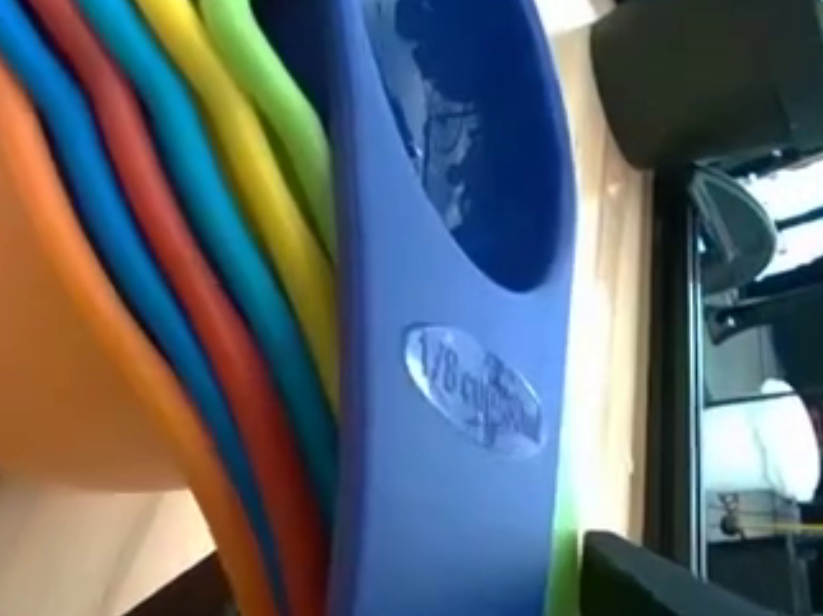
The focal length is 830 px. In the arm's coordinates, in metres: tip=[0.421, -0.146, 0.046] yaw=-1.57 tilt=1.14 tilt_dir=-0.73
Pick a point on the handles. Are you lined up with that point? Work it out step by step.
Handles: at (435, 443)
Where the gripper would land if it went straight down: (170, 599)
Error right in the image ≈ -0.038 m (as if seen from straight overhead; perspective puts the point's pixel right of the landing spot)
Error up in the image ≈ 0.001 m
Image right, in the arm's axes = (cos(yaw), sin(yaw)) = (cos(-1.57), sin(-1.57)) = (0.001, -1.000)
Image up, in the arm's axes = (-sin(yaw), cos(yaw)) = (1.000, 0.001)
Move = error right * image right + error up * image up = -0.038 * (0.001, -1.000) + 0.001 * (1.000, 0.001) = (0.001, 0.038) m
Goal = tip + move = (0.421, -0.146) + (0.001, 0.038) = (0.422, -0.108) m
Distance to move = sqrt(0.001^2 + 0.038^2) = 0.038 m
Lined up (within 0.02 m)? 0.038 >= 0.02, so no
